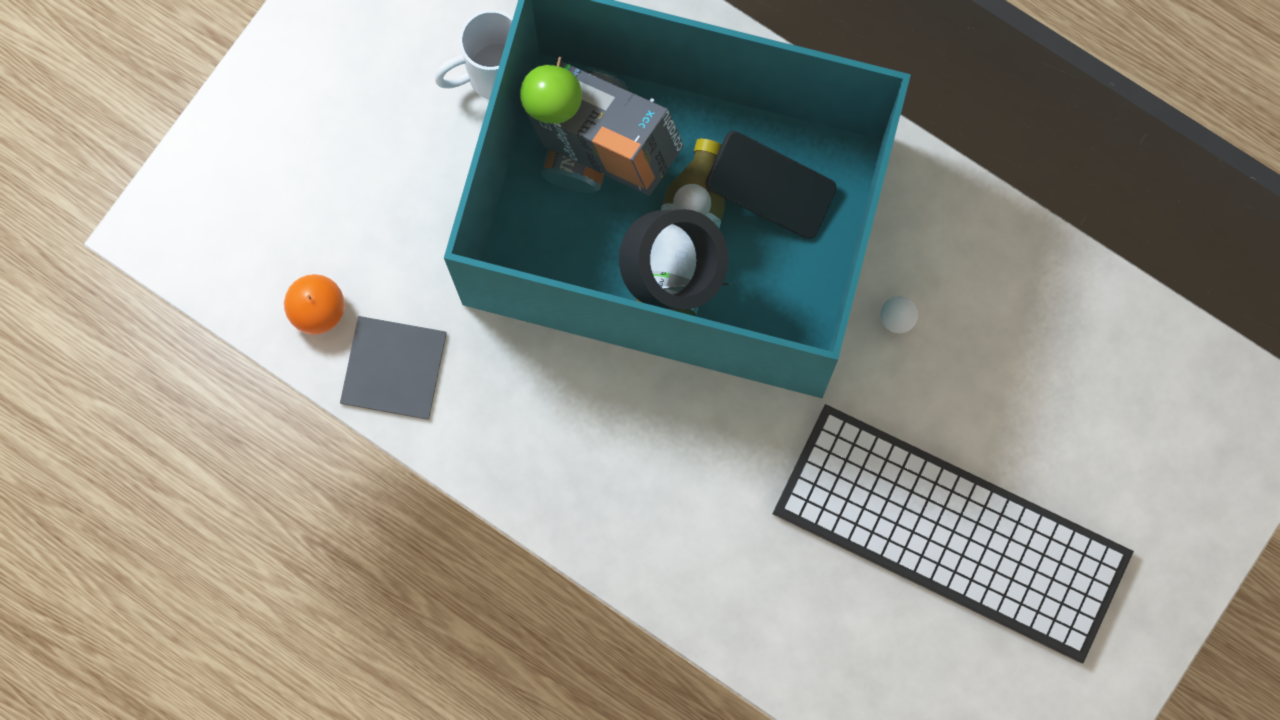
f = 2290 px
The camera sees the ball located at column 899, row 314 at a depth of 242 cm.
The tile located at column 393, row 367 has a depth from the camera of 245 cm.
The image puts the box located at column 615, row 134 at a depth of 232 cm.
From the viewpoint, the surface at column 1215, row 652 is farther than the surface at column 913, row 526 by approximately 74 cm.
